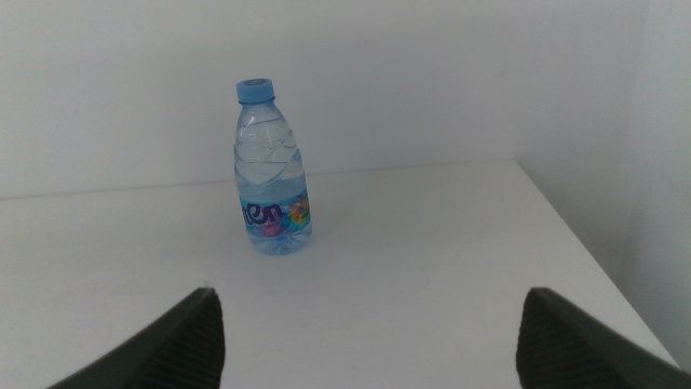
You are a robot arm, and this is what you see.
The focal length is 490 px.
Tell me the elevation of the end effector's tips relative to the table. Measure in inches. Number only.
7.2
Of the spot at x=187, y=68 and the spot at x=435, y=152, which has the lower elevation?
spot at x=435, y=152
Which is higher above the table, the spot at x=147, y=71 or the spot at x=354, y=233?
spot at x=147, y=71
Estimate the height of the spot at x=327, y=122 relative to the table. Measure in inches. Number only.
2.7
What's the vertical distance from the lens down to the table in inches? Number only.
10.4
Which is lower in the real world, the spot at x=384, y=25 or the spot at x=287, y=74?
spot at x=287, y=74
